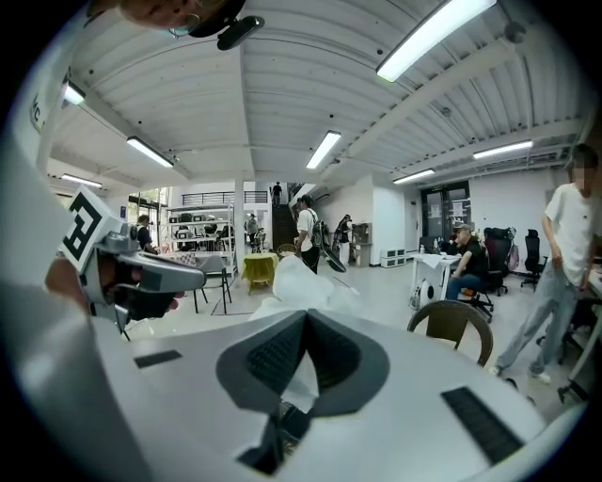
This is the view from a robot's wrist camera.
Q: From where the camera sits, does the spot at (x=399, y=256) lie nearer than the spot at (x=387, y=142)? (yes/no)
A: No.
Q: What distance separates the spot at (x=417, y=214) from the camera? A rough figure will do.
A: The estimated depth of the spot at (x=417, y=214) from the camera is 14 feet.
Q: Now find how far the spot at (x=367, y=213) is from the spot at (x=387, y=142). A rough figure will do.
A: The spot at (x=387, y=142) and the spot at (x=367, y=213) sit about 7 feet from each other.
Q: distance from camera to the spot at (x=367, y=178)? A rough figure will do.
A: From the viewpoint of this photo, the spot at (x=367, y=178) is 13 feet away.
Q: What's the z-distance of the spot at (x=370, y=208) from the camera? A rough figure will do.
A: Seen from the camera, the spot at (x=370, y=208) lies at a depth of 13 feet.
